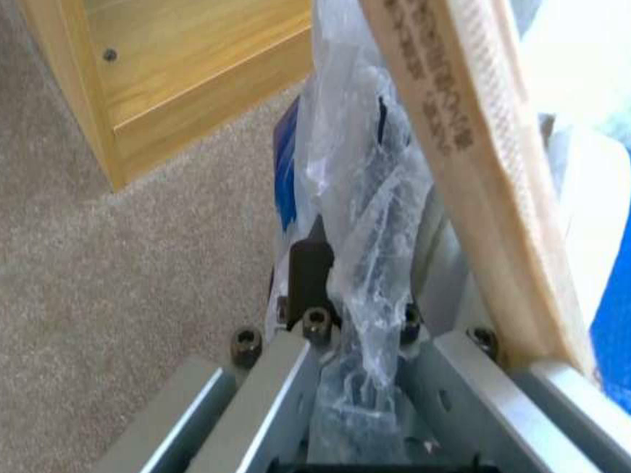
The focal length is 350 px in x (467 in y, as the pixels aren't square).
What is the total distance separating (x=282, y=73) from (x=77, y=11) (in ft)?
0.98

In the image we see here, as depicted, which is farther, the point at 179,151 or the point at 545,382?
the point at 179,151

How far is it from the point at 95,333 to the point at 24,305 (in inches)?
3.07

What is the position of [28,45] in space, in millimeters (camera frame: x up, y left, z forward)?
(196, 394, 465)

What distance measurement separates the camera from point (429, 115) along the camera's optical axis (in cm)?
7.1

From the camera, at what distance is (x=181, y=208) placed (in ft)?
1.49

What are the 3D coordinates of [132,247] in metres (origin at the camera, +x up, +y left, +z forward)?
(-0.010, 0.221, 0.418)

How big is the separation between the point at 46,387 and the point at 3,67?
1.082 ft

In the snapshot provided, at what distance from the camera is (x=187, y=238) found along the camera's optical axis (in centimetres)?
44.3

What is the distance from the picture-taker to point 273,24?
0.48 m

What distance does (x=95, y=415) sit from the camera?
0.35m

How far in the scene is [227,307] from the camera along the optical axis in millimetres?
429

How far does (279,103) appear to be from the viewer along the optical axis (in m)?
0.56

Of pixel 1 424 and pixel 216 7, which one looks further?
pixel 216 7

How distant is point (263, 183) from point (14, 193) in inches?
11.77

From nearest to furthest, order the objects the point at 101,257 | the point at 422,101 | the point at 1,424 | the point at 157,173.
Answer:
the point at 422,101, the point at 1,424, the point at 101,257, the point at 157,173

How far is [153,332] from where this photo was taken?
39.5cm

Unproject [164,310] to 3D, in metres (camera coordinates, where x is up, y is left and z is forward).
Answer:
(-0.065, 0.177, 0.405)

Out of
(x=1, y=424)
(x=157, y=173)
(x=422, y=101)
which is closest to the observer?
(x=422, y=101)

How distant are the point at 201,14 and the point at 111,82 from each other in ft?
0.45

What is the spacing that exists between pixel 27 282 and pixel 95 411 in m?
0.14

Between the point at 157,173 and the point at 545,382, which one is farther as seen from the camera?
the point at 157,173

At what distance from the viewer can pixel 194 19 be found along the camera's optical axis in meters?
0.44
